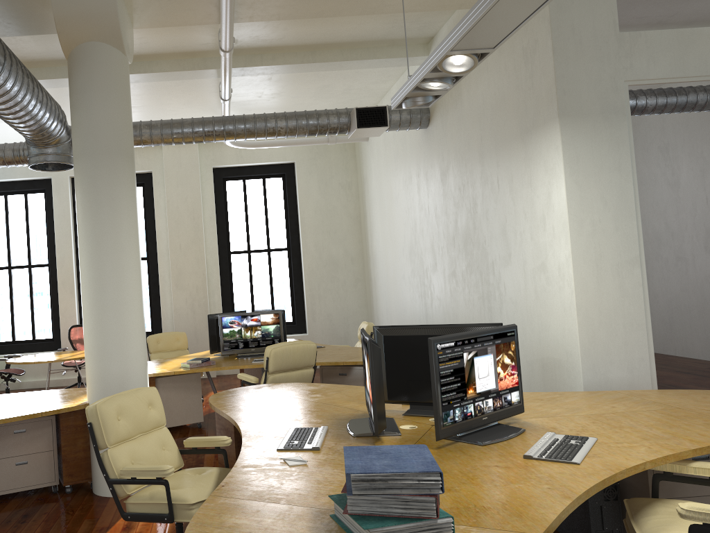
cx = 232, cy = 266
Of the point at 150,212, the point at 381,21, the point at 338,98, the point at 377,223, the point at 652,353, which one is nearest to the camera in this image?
the point at 652,353

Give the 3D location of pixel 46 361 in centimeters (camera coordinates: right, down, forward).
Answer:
(-268, 138, 889)

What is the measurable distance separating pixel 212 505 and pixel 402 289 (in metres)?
7.38

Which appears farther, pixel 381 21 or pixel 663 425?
pixel 381 21

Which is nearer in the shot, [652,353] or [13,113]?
[652,353]

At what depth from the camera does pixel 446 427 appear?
306 cm

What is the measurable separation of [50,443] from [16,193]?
7877mm

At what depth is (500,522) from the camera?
211 centimetres

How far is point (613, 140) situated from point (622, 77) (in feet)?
1.67

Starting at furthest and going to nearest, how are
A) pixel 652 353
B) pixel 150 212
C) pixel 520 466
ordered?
1. pixel 150 212
2. pixel 652 353
3. pixel 520 466

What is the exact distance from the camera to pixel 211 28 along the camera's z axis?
6.68m

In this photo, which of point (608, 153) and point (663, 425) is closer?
point (663, 425)

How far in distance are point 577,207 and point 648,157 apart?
733 centimetres

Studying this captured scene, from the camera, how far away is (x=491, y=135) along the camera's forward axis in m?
6.00

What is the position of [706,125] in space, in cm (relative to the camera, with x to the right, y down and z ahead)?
(711, -211, 922)

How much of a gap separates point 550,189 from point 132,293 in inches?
139

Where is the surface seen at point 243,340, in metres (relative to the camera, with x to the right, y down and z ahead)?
(0.14, 0.92, 7.66)

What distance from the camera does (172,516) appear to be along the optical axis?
3237 millimetres

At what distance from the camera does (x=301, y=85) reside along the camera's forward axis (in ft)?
28.8

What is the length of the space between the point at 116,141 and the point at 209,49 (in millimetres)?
2748

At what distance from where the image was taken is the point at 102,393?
498cm

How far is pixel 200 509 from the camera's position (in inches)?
96.1

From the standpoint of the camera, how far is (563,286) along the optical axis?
16.2 ft
